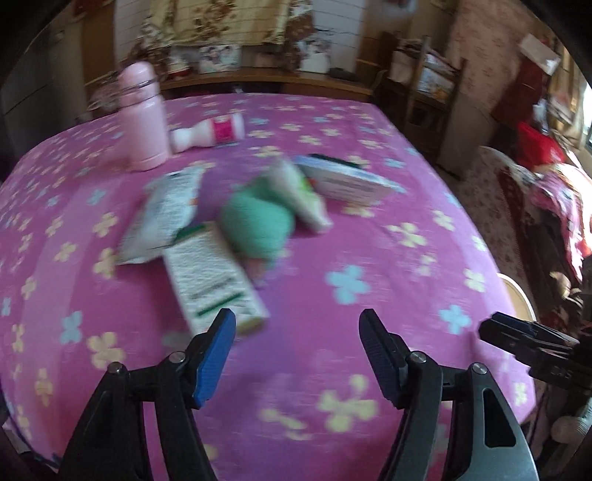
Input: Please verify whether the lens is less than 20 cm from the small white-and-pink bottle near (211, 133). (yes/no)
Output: no
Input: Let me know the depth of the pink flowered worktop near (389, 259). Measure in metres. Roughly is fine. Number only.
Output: 0.23
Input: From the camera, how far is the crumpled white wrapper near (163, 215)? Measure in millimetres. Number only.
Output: 176
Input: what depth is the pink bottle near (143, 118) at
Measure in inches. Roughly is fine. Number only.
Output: 8
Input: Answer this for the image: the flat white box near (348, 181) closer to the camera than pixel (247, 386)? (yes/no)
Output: no
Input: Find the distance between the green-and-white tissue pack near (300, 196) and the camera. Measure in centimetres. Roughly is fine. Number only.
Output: 20
